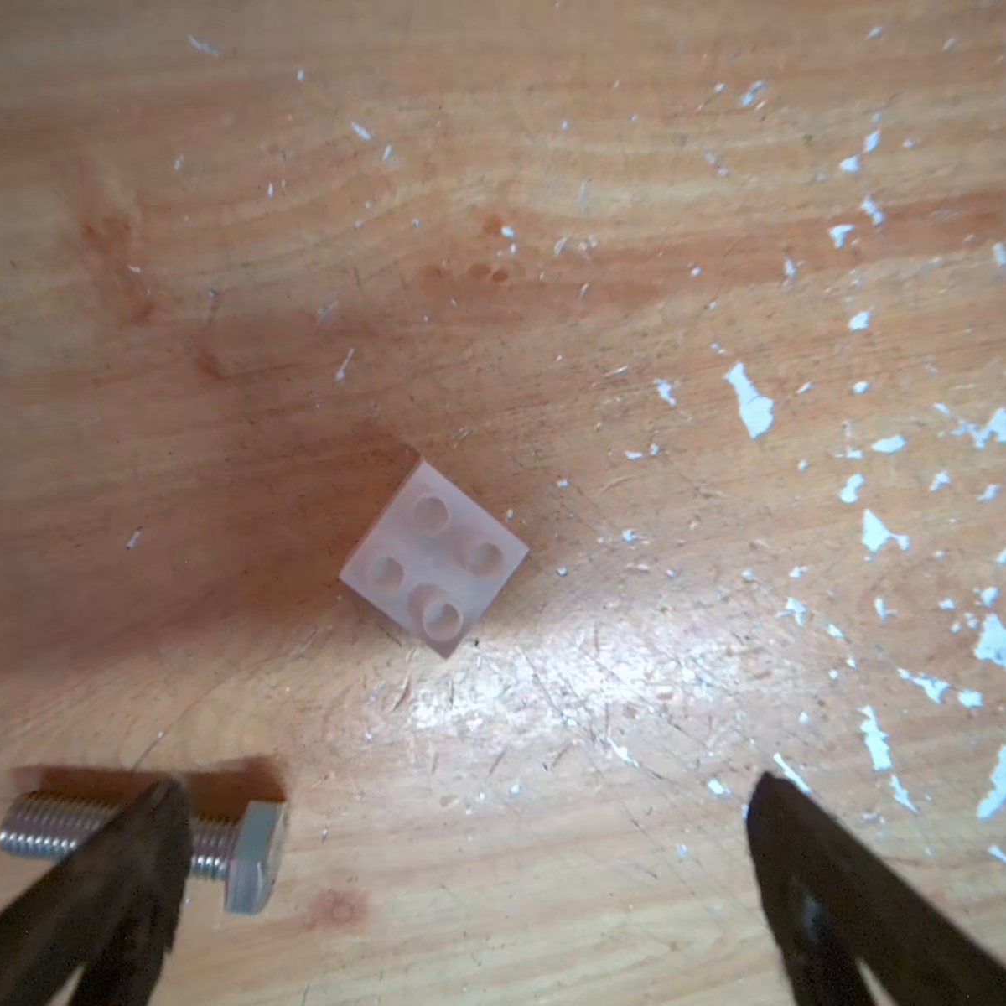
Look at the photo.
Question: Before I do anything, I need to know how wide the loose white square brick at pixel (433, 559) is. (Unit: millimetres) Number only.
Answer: 32

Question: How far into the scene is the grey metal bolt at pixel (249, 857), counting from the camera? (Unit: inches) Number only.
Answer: 5.2

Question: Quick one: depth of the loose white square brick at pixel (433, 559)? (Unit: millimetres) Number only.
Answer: 130

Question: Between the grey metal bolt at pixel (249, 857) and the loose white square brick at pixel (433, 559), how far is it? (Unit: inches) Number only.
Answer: 3.1

